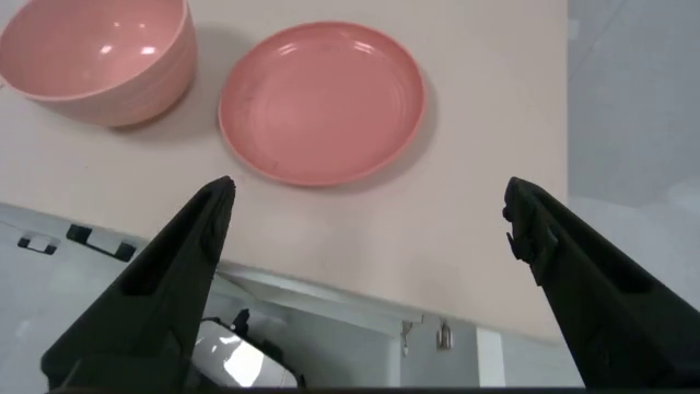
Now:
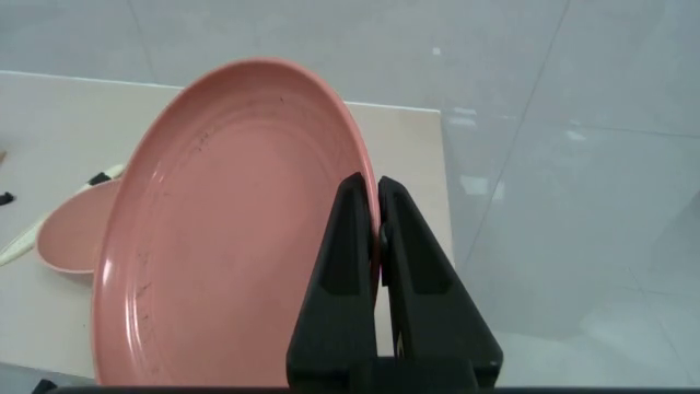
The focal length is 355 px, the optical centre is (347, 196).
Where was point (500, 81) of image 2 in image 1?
out of view
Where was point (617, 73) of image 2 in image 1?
out of view
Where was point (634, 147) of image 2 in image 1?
out of view
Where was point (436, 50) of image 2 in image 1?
out of view
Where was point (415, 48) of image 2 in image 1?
out of view
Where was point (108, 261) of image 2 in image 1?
moved
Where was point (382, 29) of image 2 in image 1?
out of view
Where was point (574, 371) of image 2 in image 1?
[636, 236]
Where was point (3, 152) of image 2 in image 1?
out of view
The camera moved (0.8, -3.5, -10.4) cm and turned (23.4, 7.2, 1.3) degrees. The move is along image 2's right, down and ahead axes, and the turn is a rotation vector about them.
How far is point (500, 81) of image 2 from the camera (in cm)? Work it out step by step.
Same point in image 1: out of view, so can't triangulate
Depth by eye ≈ 67.0 cm
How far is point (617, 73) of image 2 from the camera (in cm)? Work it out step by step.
Same point in image 1: out of view, so can't triangulate
Depth by eye ≈ 62.1 cm
